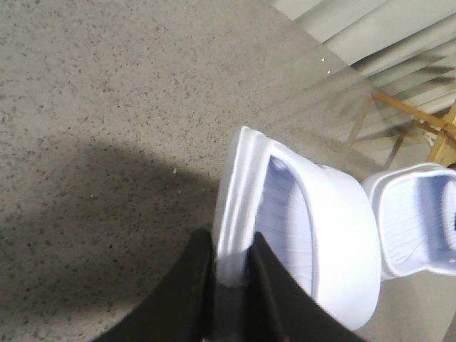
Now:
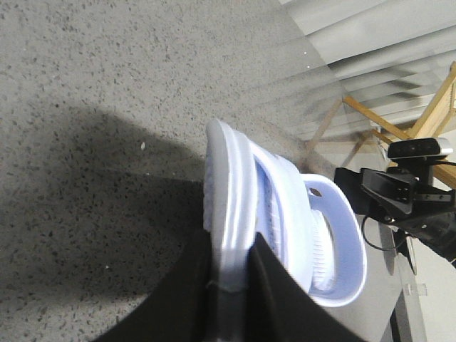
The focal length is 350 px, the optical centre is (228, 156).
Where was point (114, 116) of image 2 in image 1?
[149, 150]
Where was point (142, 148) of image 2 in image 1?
[174, 172]
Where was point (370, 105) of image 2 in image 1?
[406, 97]
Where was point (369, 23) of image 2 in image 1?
[383, 21]
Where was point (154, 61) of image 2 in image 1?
[177, 100]
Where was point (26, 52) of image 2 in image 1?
[79, 114]
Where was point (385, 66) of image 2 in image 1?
[411, 56]
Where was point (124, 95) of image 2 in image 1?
[155, 133]
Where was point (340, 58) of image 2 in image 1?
[364, 56]
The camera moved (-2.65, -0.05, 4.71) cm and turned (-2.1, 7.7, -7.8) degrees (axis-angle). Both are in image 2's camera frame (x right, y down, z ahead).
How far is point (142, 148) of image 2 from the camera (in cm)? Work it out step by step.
Same point in image 1: (174, 172)
Lens distortion: small
Without the rotation = (174, 172) rotated by (2.1, -7.7, 7.8) degrees = (124, 149)
Shift in x = 124 - 142 = -18 px
Pixels from centre = 124 - 228 = -104 px
Depth = (focal length × move right - pixels from centre × move ahead) / shift = (350 × (-2.65) - (-104) × 4.71) / (-18) = (-927.5 - (-489.84)) / (-18) = -437.66 / (-18) = 24.3 cm
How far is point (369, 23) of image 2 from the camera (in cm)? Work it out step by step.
Same point in image 1: (383, 21)
Lens distortion: small
Without the rotation = (383, 21) rotated by (2.1, -7.7, 7.8) degrees = (348, 32)
Shift in x = 348 - 369 = -21 px
Pixels from centre = 348 - 228 = 120 px
Depth = (focal length × move right - pixels from centre × move ahead) / shift = (350 × (-2.65) - 120 × 4.71) / (-21) = (-927.5 - 565.2) / (-21) = -1492.7 / (-21) = 71.1 cm
